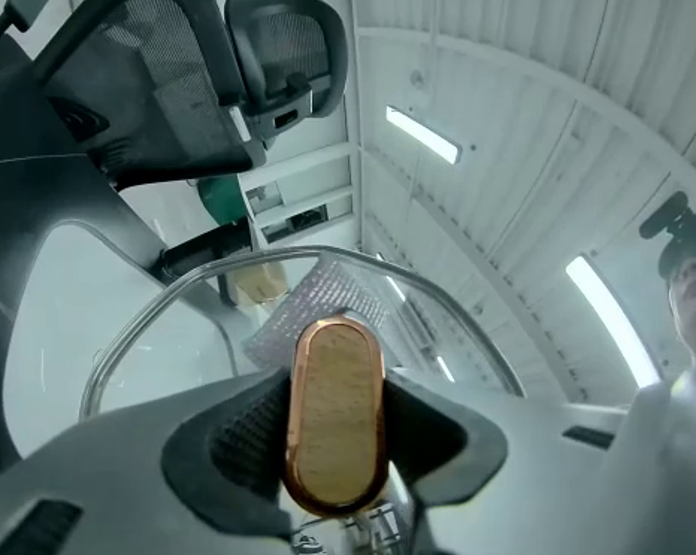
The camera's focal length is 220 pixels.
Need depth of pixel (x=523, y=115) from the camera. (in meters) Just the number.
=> 1.20
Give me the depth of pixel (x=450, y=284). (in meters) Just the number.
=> 3.16
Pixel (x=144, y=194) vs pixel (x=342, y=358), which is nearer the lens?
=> pixel (x=342, y=358)
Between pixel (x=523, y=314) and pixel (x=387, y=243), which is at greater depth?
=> pixel (x=387, y=243)
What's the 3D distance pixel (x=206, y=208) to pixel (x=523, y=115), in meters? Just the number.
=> 3.57
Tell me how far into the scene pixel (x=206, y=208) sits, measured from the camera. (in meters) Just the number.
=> 2.65
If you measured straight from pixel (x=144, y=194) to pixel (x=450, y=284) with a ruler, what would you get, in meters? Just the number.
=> 3.68
